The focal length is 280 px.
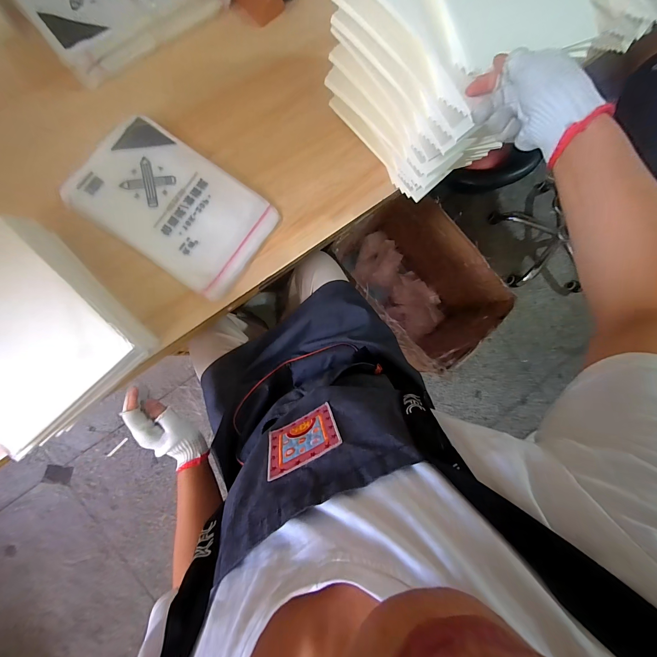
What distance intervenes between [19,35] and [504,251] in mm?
1773

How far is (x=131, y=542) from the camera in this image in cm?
113.1

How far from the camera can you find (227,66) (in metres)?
0.556

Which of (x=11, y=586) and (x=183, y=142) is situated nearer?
(x=183, y=142)

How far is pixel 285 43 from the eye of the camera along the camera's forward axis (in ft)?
1.835

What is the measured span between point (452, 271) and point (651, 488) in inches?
43.81

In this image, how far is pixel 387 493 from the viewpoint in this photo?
209mm

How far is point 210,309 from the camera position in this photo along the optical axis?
20.10 inches

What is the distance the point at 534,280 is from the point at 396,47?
1.395m

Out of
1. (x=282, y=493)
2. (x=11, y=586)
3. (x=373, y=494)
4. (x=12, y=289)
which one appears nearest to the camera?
(x=373, y=494)

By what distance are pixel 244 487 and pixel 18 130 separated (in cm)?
79.0

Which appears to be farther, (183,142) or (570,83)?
(183,142)

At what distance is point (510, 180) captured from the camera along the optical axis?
2.849 ft

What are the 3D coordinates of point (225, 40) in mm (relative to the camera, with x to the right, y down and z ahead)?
(-198, -556, 549)

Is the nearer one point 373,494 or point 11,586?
point 373,494

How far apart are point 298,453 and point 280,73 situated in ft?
2.276

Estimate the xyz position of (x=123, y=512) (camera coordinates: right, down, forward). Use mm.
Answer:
(-828, 742, 1150)

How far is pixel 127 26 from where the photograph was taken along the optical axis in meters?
0.482

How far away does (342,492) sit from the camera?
22.4 centimetres

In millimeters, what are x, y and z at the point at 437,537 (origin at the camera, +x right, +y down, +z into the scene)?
(66, 126, 171)

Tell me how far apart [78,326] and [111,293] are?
0.122 metres

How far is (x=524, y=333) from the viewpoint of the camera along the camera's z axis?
1.496m

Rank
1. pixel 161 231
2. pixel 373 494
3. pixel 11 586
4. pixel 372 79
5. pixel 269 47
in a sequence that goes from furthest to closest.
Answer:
pixel 11 586 → pixel 269 47 → pixel 161 231 → pixel 372 79 → pixel 373 494
